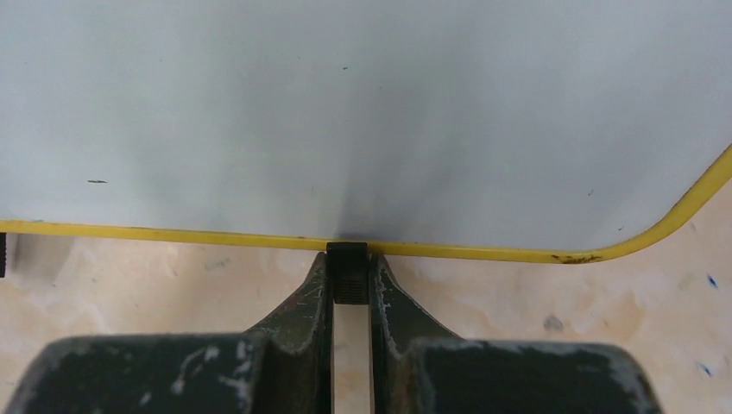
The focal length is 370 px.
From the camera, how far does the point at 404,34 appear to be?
81mm

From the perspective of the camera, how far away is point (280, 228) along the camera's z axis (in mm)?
141

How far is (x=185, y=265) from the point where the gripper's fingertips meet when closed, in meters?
0.07

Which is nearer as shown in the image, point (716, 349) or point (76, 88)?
point (76, 88)

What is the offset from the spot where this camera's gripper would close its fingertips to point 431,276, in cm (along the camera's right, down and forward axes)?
(3.0, 0.7, 0.3)

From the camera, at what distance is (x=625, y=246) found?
0.463ft

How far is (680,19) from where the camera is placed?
0.264 feet

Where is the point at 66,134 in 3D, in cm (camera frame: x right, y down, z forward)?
(-8.9, -2.2, 10.9)

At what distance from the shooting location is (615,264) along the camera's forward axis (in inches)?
5.84

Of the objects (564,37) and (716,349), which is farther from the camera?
(716,349)

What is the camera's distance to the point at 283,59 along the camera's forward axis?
8.7 cm

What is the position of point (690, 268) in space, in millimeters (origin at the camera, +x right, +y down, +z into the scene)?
(129, 23, 146)

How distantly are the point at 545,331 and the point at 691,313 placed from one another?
0.06 metres

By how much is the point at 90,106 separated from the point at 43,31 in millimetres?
19

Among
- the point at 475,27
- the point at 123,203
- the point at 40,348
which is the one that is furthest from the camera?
the point at 40,348

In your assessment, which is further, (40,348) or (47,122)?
(40,348)

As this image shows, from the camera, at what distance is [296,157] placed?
0.361 feet

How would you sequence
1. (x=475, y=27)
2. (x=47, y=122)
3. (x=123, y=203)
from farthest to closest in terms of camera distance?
(x=123, y=203), (x=47, y=122), (x=475, y=27)

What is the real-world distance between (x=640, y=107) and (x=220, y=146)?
0.11 metres

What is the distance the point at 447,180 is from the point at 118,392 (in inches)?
3.90

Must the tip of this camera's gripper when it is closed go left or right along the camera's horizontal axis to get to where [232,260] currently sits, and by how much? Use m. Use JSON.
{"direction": "left", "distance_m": 0.053}

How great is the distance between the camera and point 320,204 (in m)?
0.13

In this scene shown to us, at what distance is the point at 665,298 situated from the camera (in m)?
0.15

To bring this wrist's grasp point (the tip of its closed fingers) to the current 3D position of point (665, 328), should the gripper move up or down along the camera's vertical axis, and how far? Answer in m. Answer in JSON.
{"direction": "down", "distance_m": 0.026}

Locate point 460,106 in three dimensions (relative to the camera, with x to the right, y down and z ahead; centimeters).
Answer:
(2.4, -2.6, 9.4)

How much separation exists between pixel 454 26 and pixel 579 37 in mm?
28

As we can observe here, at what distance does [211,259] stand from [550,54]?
5.65 inches
